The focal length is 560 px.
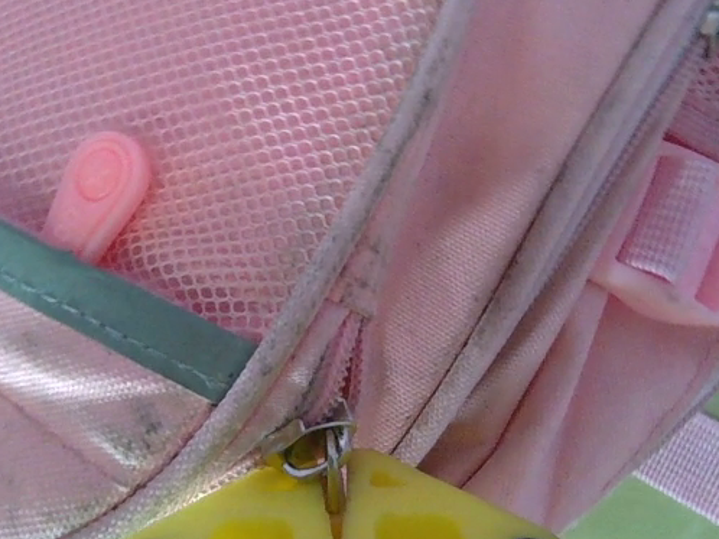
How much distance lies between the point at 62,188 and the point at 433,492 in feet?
0.23

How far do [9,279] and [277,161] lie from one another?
46mm

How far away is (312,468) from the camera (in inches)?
3.21

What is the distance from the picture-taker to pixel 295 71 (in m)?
0.09

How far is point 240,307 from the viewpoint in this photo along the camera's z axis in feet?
0.27

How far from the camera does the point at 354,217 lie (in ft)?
0.27

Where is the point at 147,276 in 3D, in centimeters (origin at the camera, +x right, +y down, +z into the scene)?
(-3.3, 0.1, 8.6)

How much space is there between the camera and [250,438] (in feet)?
0.27

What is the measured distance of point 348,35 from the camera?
0.08 meters

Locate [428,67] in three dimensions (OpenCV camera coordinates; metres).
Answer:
(0.010, -0.030, 0.083)

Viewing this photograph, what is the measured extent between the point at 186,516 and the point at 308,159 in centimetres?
5.2

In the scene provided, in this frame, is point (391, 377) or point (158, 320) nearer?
point (158, 320)

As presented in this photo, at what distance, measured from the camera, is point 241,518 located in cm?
7.1

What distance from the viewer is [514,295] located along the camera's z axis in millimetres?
105

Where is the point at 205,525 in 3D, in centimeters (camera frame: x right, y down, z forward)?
(-1.9, 3.2, 6.9)

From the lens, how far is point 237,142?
0.08 meters

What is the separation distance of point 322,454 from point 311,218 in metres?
0.03

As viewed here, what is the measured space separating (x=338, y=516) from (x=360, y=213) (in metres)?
0.04

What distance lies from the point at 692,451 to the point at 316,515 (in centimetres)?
13.5
